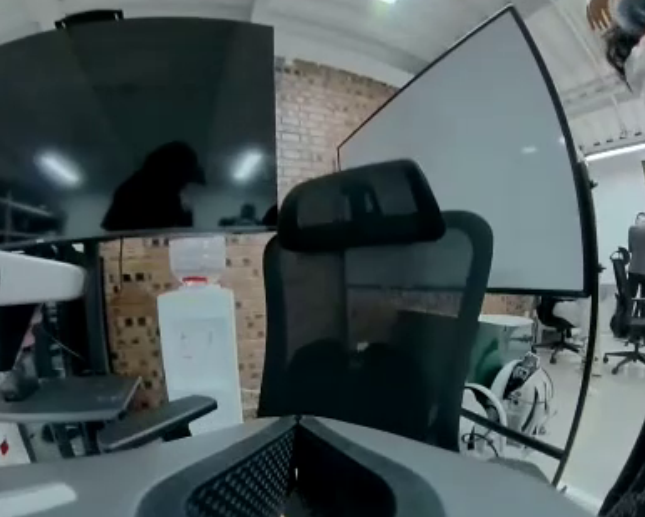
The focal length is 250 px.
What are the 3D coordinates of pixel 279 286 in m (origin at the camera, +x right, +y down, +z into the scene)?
(-0.098, 0.064, 0.572)

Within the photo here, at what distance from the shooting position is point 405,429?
0.40m

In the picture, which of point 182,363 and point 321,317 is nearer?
point 321,317

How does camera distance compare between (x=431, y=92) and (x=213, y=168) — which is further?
(x=431, y=92)

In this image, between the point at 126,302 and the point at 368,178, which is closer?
the point at 368,178

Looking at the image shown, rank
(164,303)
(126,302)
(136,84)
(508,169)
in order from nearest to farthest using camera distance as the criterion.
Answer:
(136,84) → (508,169) → (164,303) → (126,302)

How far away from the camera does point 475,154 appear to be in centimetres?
73.8

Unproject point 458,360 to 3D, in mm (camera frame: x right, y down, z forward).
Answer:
(238, 169, 389)

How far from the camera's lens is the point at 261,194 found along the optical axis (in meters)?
0.63

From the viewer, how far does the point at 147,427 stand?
0.29m

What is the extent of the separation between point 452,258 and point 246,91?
66.1 cm

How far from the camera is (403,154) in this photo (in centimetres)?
104.0

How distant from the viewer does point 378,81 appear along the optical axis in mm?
1859

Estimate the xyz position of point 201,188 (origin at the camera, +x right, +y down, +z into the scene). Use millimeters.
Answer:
(-285, -174, 565)

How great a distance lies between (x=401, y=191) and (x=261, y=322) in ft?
3.44

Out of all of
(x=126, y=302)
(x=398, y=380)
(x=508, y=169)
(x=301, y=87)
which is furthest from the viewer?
(x=301, y=87)

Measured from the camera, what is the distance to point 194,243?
904mm

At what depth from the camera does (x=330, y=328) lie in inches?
19.73

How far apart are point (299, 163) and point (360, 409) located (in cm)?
139.0

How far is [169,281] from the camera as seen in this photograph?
1.12 metres

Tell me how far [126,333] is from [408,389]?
1.28 meters

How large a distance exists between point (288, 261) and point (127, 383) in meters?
0.51

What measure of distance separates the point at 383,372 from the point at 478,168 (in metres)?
0.69
